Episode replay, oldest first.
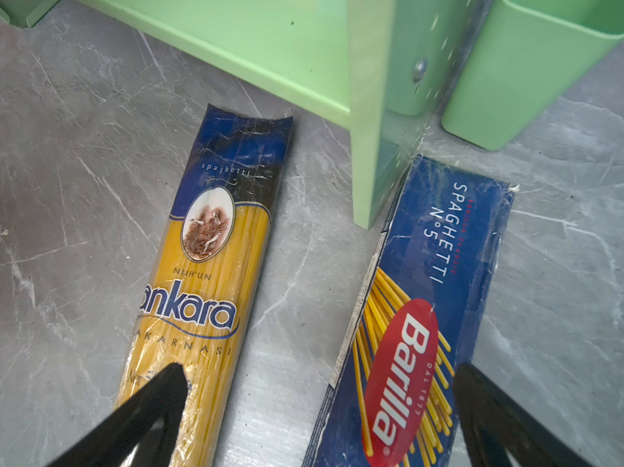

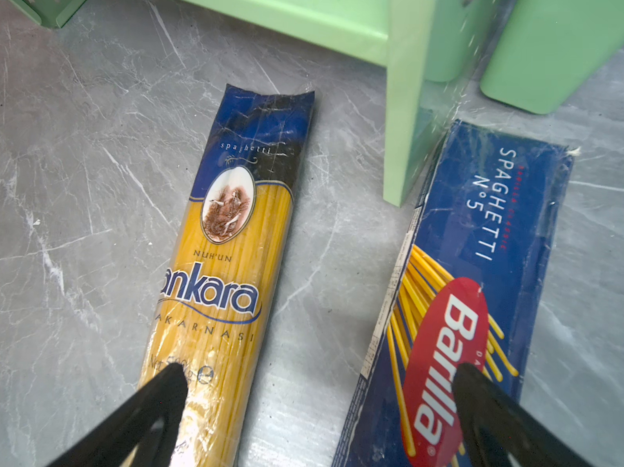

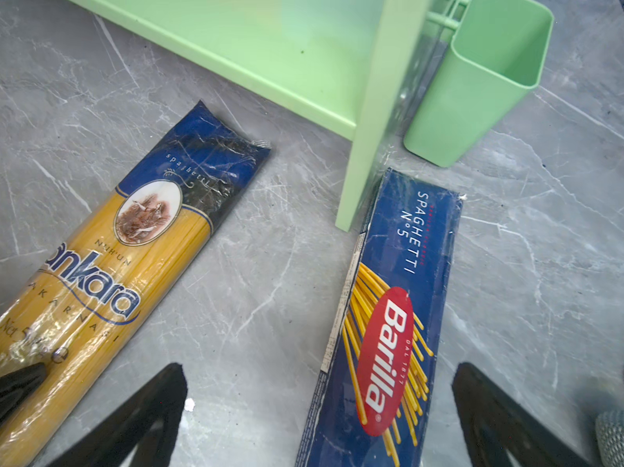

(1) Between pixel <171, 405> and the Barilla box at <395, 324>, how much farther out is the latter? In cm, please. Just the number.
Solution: 8.6
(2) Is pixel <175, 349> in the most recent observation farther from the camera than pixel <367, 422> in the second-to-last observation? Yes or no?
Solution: yes
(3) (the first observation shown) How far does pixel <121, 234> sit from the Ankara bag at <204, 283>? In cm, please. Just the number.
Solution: 11.4
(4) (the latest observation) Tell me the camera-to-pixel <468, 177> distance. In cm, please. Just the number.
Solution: 26.0
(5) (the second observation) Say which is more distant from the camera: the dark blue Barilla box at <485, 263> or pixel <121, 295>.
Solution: pixel <121, 295>
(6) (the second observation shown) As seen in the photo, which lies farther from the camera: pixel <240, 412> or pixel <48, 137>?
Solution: pixel <48, 137>
